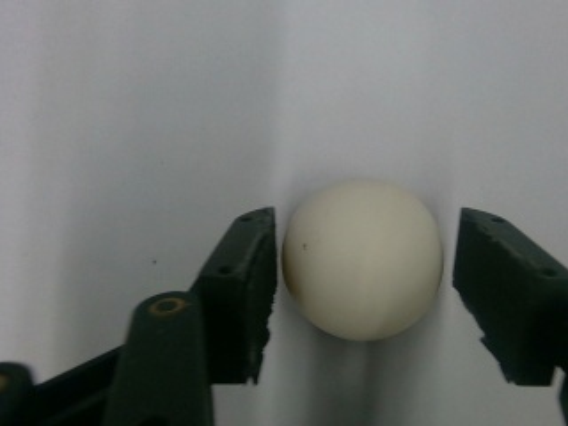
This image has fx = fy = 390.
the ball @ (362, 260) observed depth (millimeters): 72
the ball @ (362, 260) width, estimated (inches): 1.3
